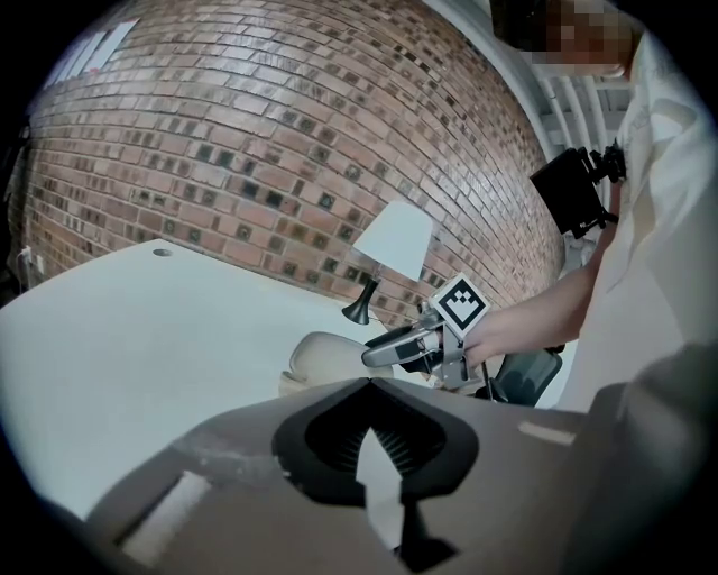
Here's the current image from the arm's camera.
Query: Say how far the brick wall near (281, 147) is from the point at (445, 330). A rough figure will do. Don't use digits.
Result: sixty centimetres
Query: What's the range from the camera to the brick wall near (281, 147)? A rough figure will do. Don't use digits.
Result: thirty-seven centimetres
Query: between the point at (301, 170) and the point at (275, 354) which is further from camera
Result: the point at (301, 170)
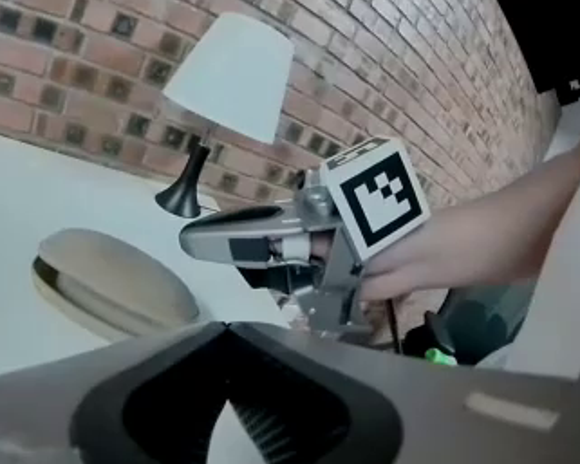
Query: Say how far the point at (322, 253) is from the point at (385, 91). A rough figure will do. Don't use digits.
Result: seventy-five centimetres
Query: What's the range from the camera to the point at (385, 91)? A rough figure will do. Don't use digits.
Result: seventy-seven centimetres
Query: between the point at (458, 136) and the point at (4, 168) which is further from camera
Result: the point at (458, 136)
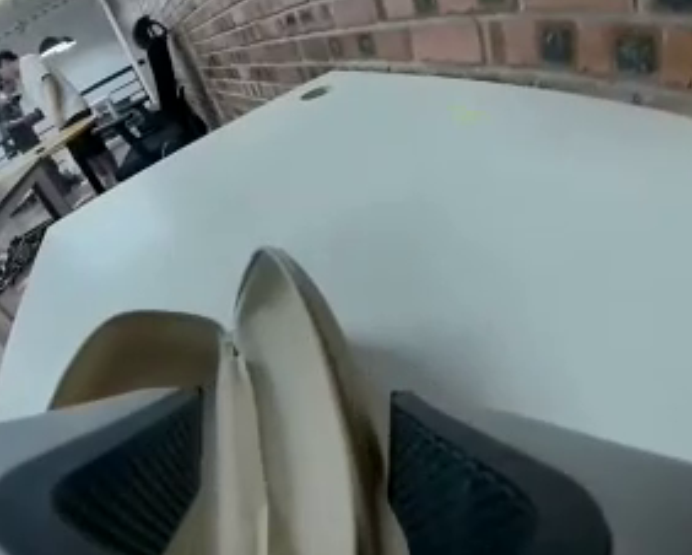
Query: Say how far the point at (40, 168) is from the point at (89, 308). A rough figure will do. Don't use digits.
Result: one hundred sixty-one centimetres
Query: What's the range from the camera to the point at (89, 308)? A rough figure will do. Don't use digits.
Result: twenty-nine centimetres
Query: between the point at (155, 168) and the point at (411, 11) which is further from camera
Result: the point at (155, 168)
